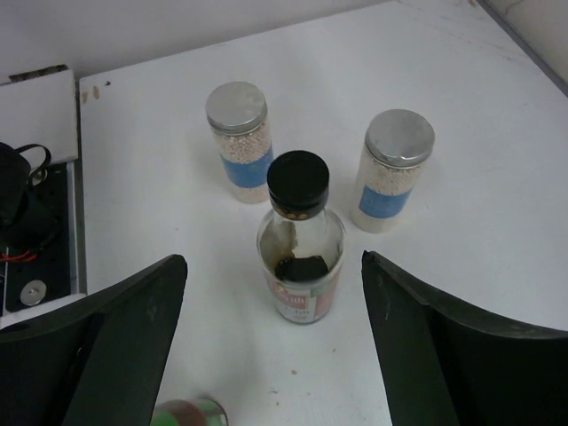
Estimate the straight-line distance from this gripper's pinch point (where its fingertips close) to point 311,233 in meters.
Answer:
0.063

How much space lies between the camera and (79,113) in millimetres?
548

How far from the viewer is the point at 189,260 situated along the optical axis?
0.422 meters

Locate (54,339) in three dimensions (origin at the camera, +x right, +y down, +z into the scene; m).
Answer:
(-0.044, 0.024, 0.066)

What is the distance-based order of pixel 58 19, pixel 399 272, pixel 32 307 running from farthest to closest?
1. pixel 58 19
2. pixel 32 307
3. pixel 399 272

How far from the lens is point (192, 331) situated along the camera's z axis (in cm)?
38.4

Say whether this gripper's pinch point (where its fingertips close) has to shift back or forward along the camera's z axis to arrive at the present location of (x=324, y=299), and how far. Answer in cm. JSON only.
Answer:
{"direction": "forward", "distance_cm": 14.6}

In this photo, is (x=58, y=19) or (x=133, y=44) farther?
(x=133, y=44)

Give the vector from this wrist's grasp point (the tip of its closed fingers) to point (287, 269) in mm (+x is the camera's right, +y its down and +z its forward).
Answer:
(7, 17, 86)

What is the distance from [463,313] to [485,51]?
0.619m

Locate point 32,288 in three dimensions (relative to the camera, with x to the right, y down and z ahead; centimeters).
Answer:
(-29.7, 8.6, 40.6)

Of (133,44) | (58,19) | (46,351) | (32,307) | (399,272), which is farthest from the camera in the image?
(133,44)

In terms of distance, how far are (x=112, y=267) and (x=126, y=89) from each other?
0.994 ft

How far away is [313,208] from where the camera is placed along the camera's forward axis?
0.175m

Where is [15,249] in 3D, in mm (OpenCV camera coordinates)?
(-326, 41, 418)

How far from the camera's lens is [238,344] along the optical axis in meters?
0.375

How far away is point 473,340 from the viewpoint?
0.062m

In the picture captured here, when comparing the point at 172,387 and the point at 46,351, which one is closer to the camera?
the point at 46,351

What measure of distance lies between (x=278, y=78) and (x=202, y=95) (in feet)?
0.396

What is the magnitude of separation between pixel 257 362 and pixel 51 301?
24.9 cm

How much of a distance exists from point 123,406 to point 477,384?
86mm

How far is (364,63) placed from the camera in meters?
0.556

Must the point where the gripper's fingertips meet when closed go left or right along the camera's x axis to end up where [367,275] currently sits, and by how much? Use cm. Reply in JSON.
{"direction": "right", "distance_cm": 3.9}

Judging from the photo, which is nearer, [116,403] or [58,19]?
[116,403]

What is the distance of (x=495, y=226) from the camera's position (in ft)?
1.370

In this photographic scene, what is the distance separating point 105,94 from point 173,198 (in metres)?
0.241

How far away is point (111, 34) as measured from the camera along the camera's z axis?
1.824 feet
